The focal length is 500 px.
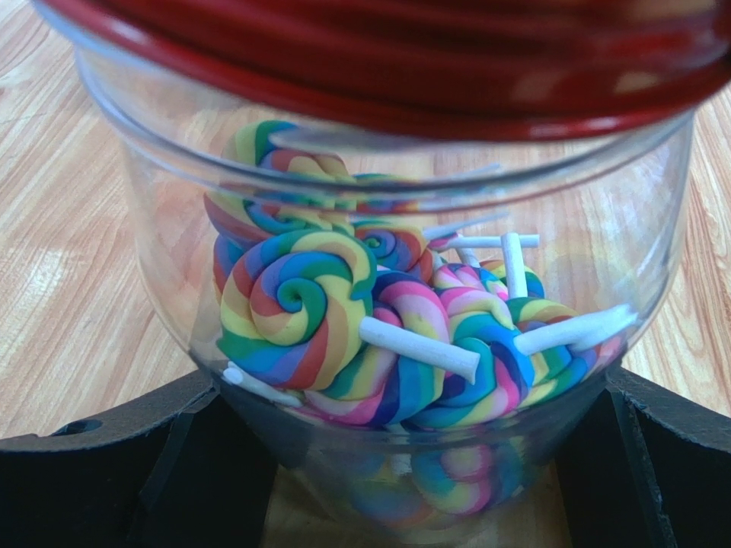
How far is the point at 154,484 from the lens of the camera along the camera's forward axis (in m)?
0.073

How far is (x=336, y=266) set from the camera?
75mm

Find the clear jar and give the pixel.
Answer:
(155, 228)

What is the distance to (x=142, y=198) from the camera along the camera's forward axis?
18.8cm

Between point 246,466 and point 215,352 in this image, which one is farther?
point 246,466

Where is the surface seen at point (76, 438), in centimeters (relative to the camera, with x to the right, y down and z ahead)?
(-3.9, 2.2, 7.1)

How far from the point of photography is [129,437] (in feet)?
0.234

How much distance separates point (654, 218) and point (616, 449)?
0.402 feet

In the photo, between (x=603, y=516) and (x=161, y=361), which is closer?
(x=603, y=516)

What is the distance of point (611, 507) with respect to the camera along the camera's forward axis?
0.088m

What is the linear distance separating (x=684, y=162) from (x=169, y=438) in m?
0.216

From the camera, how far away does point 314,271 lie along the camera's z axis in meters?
0.075

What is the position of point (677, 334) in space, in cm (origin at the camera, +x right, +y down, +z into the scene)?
(10.3, 2.0, 15.2)

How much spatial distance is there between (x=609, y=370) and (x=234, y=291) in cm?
7.9

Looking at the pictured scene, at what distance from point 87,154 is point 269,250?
6.91 inches

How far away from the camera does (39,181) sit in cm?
20.7

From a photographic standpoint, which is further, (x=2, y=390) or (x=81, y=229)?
(x=81, y=229)

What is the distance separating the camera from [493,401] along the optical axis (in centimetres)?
7.1
